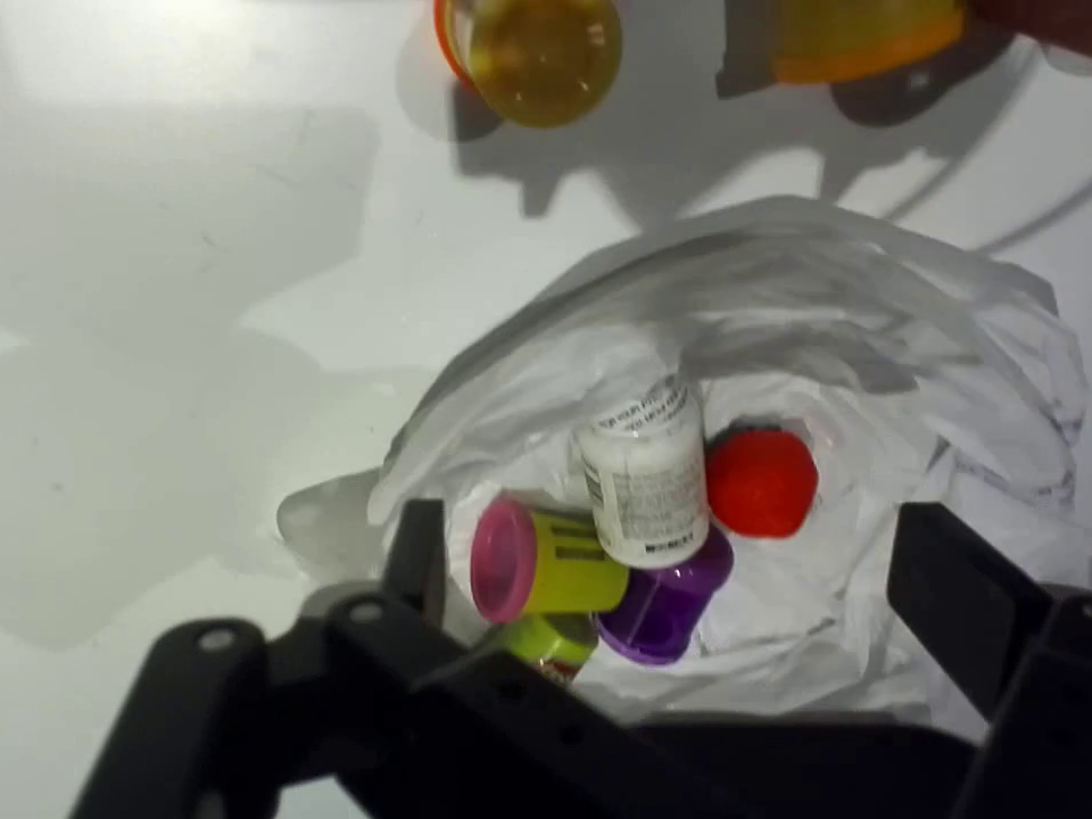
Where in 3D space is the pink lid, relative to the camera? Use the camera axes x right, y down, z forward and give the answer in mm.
(-4, 53, 336)
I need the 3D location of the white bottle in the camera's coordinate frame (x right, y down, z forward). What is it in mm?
(43, 10, 288)
